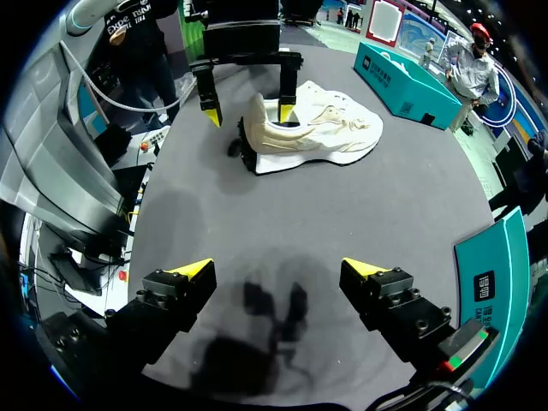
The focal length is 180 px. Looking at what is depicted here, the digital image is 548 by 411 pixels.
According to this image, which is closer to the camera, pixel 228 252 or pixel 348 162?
pixel 228 252

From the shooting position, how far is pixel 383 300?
0.060 meters

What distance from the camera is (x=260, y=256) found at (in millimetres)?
234

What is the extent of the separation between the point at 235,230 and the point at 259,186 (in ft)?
0.266

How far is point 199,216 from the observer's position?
0.258 meters

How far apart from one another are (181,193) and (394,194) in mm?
380

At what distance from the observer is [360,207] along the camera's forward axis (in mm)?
274

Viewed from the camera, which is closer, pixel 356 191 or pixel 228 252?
pixel 228 252

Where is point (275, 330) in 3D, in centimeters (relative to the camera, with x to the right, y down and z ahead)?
(-0.3, 17.0, 18.6)

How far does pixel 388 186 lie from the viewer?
29.7 cm

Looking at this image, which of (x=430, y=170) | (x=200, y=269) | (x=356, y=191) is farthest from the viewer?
(x=430, y=170)

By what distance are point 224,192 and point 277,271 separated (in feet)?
0.478

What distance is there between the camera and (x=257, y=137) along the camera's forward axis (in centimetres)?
24.9

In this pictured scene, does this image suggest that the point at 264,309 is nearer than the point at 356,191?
Yes

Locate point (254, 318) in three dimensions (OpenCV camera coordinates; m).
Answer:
(-0.029, 0.155, 0.193)

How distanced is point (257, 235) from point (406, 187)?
0.301 m

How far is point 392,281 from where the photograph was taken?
64mm

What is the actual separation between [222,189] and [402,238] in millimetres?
312

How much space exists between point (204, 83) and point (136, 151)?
2.274 feet

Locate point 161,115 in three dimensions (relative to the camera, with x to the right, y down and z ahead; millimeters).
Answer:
(-1186, -833, 1438)

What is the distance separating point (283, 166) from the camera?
0.976 feet

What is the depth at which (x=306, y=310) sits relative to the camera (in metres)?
0.200

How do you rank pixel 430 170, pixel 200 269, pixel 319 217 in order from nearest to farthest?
pixel 200 269, pixel 319 217, pixel 430 170
